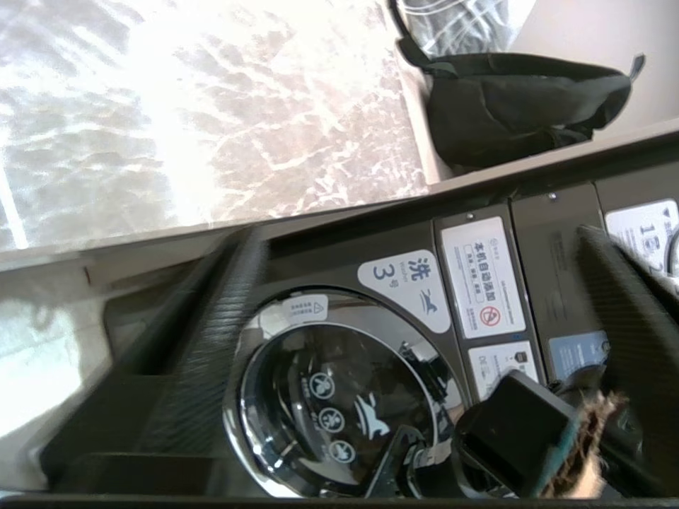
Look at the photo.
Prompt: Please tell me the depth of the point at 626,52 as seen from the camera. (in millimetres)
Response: 815 mm

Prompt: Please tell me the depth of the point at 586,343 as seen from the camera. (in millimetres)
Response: 612 mm

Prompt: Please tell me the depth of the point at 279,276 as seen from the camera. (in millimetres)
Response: 835 mm

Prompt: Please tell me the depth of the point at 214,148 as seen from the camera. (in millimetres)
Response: 350 mm

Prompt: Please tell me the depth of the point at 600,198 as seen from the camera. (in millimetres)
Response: 589 mm

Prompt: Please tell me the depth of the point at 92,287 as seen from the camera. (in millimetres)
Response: 1116 mm

